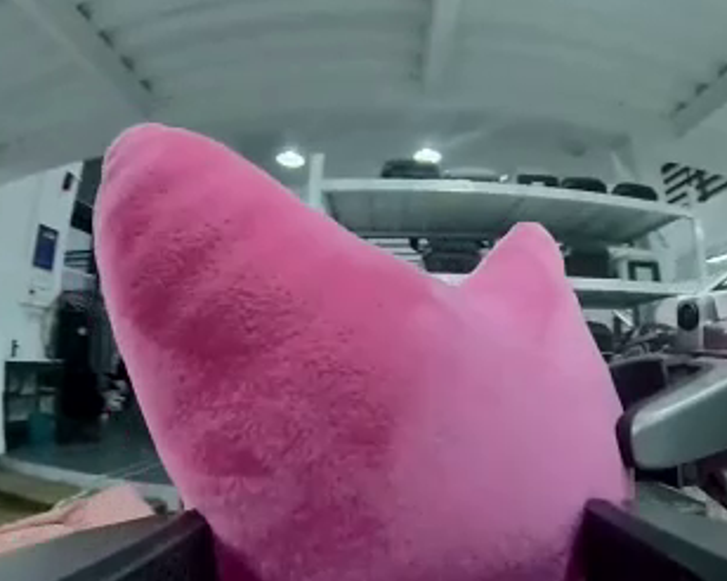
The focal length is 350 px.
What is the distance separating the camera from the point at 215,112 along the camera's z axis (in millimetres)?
2240

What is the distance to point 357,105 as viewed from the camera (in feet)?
7.13

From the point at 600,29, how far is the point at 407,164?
54.04 inches

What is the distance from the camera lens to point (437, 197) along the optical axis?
1573 millimetres

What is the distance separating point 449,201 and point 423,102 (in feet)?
3.06

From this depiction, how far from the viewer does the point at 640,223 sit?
5.308ft

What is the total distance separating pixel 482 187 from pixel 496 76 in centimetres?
109.9

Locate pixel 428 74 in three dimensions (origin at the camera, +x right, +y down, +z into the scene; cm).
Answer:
(35.4, -128.5, 195.3)

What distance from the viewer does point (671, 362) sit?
0.590ft

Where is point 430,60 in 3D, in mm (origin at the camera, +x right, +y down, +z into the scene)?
(348, -1310, 1845)

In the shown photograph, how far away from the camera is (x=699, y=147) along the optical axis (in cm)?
200.9

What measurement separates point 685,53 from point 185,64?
118.34 inches

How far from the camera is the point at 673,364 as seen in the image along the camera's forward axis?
0.18 m

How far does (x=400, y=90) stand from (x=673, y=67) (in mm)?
1760

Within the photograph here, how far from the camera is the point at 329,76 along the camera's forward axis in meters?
2.14

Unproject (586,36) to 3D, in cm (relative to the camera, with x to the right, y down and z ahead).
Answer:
(119.2, -147.8, 159.1)

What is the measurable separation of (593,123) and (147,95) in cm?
301.5

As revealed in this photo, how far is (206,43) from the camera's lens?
1836 mm
